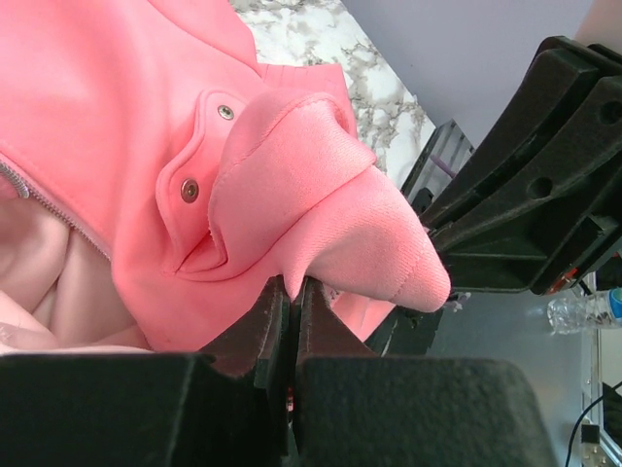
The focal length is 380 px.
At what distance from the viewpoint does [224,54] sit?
31.0cm

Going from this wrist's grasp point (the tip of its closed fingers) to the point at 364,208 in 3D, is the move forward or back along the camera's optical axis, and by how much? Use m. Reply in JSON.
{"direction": "back", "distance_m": 0.028}

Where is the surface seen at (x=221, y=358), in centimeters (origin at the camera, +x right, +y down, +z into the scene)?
(-1.7, 2.3, 7.1)

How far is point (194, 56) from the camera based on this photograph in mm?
276

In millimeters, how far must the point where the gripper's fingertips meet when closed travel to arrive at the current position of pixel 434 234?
66

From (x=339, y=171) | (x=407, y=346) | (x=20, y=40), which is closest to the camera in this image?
(x=339, y=171)

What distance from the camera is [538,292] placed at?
7.46 inches

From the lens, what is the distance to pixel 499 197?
156mm

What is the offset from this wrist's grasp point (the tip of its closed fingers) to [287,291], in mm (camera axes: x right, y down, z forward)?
(-2, -2, -26)

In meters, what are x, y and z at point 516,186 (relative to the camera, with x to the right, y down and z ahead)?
(0.082, -0.021, 0.153)

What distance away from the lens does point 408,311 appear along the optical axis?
0.464m

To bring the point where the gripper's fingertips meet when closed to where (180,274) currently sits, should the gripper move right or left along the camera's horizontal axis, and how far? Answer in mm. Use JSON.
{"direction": "left", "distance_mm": 73}

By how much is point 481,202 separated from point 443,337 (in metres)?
0.378

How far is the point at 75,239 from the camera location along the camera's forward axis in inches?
9.82

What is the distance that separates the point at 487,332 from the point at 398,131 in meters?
0.330

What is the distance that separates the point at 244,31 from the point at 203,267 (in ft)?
0.799

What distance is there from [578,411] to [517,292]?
0.655 metres

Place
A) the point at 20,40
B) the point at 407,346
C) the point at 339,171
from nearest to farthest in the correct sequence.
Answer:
the point at 339,171, the point at 20,40, the point at 407,346

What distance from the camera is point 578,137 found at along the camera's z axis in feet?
0.454

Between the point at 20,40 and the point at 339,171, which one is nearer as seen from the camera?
the point at 339,171

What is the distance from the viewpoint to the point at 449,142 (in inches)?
26.34

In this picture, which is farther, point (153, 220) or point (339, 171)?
point (153, 220)

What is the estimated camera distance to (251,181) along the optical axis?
5.54 inches

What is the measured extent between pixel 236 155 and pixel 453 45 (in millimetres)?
595

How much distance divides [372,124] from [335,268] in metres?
0.464

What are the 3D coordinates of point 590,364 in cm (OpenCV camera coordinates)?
(55.1, 25.1, 75.0)
